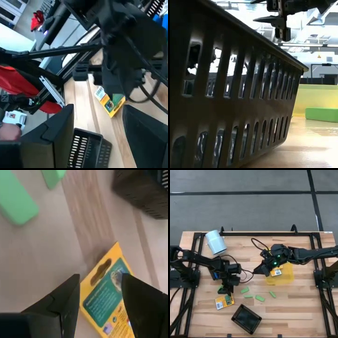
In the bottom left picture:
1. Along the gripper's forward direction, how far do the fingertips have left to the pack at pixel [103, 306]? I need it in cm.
2.1
